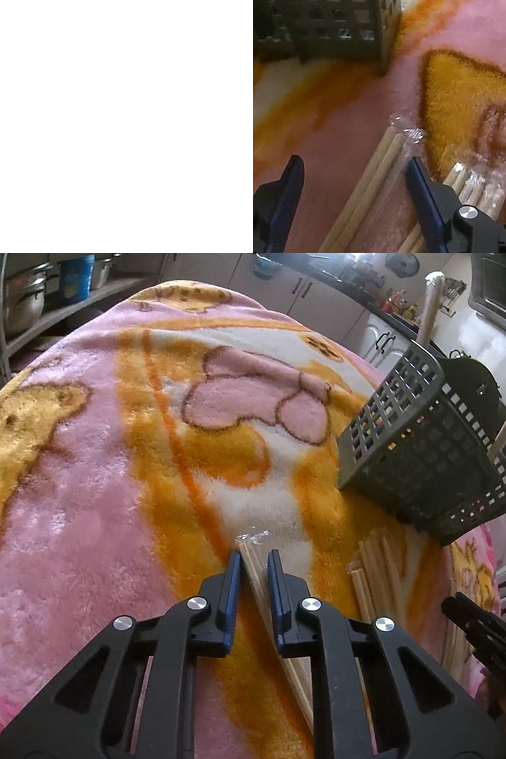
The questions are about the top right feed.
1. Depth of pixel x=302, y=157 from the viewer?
Approximately 13.4 cm.
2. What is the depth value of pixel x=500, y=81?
Approximately 14.1 cm.
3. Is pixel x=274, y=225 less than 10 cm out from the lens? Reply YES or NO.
YES.
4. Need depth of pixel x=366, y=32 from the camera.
Approximately 13.8 cm.
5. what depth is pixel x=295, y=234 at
Approximately 11.5 cm.
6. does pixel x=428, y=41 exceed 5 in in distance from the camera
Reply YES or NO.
YES.
